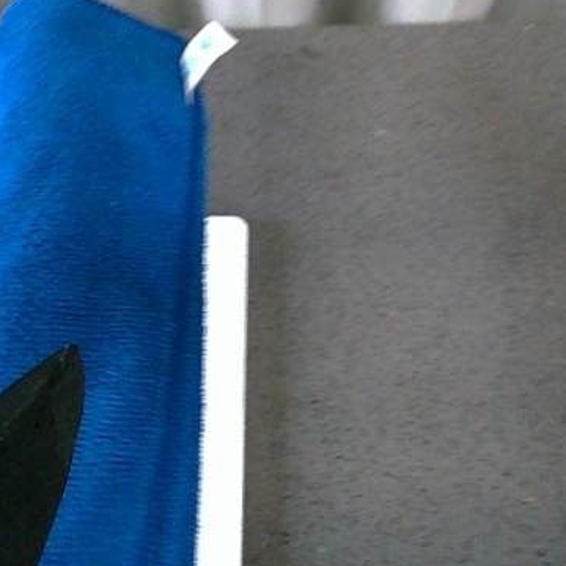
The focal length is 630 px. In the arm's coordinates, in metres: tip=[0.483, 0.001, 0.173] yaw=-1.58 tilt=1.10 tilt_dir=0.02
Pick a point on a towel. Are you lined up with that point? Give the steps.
Towel: pixel (87, 264)
Where the gripper would land if lowered vertically: (303, 558)
Error right in the picture ≈ -0.081 m
Error up in the picture ≈ 0.080 m
Picture right, in the arm's axes = (cos(yaw), sin(yaw)) = (cos(-1.58), sin(-1.58)) = (-0.009, -1.000)
Picture up, in the arm's axes = (-sin(yaw), cos(yaw)) = (1.000, -0.009)
Move = error right * picture right + error up * picture up = -0.081 * (-0.009, -1.000) + 0.080 * (1.000, -0.009) = (0.081, 0.080) m
Goal = tip + move = (0.483, 0.001) + (0.081, 0.080) = (0.564, 0.081) m
Length of the move = sqrt(0.081^2 + 0.080^2) = 0.114 m
Lined up (within 0.02 m)? 0.114 >= 0.02, so no
